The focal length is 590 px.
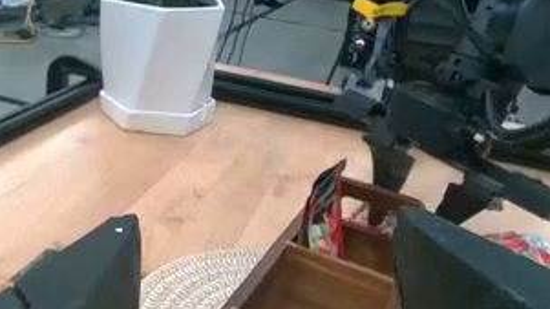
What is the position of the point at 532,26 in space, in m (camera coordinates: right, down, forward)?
(0.161, -0.081, 0.388)

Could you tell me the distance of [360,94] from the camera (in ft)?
1.723

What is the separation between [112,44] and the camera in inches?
23.68

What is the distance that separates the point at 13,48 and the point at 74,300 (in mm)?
4051

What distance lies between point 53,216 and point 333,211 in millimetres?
213

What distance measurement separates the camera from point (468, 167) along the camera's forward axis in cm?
46.9

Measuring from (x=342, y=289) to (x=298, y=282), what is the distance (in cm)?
2.5

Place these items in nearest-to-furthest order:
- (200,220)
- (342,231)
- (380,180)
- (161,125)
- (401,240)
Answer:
1. (401,240)
2. (342,231)
3. (200,220)
4. (380,180)
5. (161,125)

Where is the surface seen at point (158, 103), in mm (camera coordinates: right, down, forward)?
(-124, -54, 614)

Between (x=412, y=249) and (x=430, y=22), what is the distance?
1.978ft

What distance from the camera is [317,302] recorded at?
1.145ft

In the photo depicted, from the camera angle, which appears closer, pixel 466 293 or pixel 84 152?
pixel 466 293

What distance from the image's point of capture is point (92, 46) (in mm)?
3964

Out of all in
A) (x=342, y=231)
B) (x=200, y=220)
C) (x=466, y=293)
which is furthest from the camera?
(x=200, y=220)

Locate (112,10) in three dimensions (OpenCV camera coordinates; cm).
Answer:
(-16.6, -14.7, 58.1)

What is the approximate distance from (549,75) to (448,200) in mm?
131

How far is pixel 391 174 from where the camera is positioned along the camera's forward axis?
0.532 metres

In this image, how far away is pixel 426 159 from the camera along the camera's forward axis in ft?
2.229

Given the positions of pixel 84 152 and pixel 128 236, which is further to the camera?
pixel 84 152

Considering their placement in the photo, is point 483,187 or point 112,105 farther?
point 112,105

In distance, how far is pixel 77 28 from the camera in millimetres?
4395

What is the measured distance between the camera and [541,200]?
0.448 m

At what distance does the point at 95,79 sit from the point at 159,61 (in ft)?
0.494
